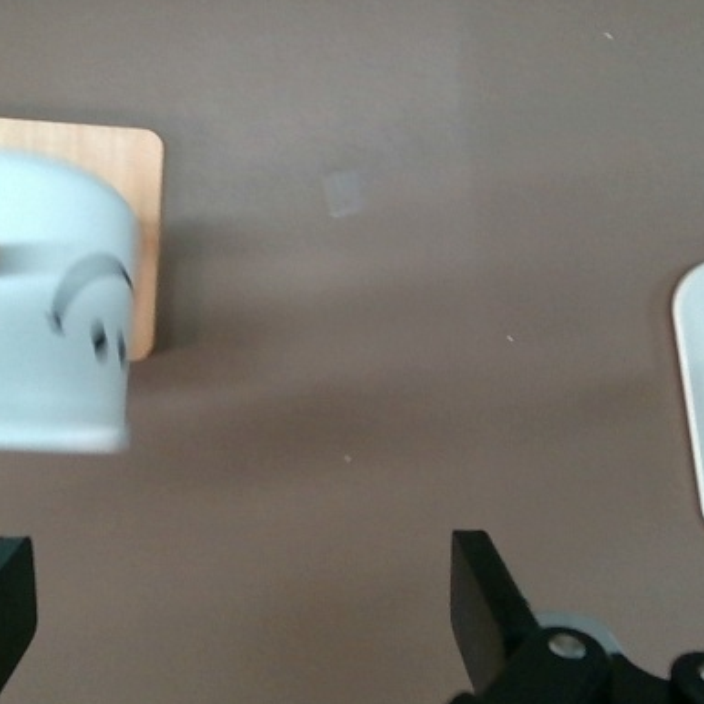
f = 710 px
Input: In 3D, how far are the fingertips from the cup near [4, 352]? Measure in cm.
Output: Approx. 8.7 centimetres.
